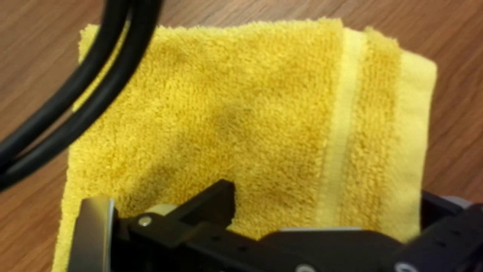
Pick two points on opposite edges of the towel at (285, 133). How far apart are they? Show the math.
Real size: about 18.0 cm
Opposite edges: (69, 152), (428, 121)
Apparent size = sqrt((428 - 69)^2 + (152 - 121)^2) = 360 px
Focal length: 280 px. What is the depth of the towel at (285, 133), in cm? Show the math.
Depth = focal length * real size / apparent size = 280 * 18.0 / 360 = 14.0 cm
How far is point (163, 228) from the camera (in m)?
0.097
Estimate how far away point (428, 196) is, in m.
0.116
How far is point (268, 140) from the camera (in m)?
0.136
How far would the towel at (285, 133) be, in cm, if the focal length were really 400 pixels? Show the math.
Depth = focal length * real size / apparent size = 400 * 18.0 / 360 = 20.0 cm
